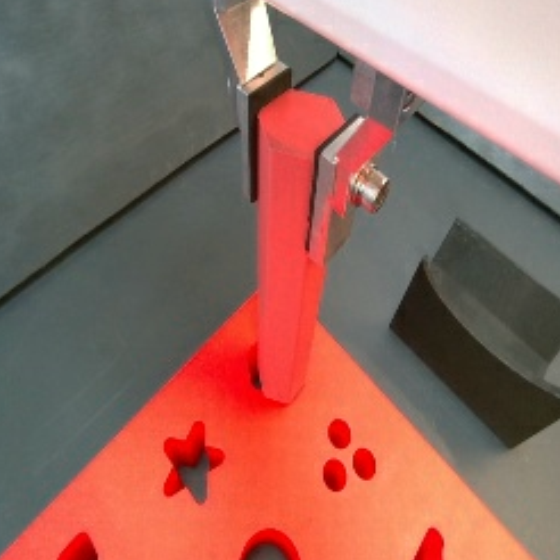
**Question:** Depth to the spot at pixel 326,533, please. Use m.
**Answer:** Roughly 0.202 meters.

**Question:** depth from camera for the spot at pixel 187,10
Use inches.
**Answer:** It's roughly 15.0 inches from the lens.

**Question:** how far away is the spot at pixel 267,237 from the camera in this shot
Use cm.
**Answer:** Somewhere near 15.1 centimeters.

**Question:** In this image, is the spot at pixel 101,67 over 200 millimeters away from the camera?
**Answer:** Yes

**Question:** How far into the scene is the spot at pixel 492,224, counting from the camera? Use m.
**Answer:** 0.398 meters, roughly.

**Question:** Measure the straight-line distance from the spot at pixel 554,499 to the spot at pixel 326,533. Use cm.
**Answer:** Around 19.2 centimeters, point to point.

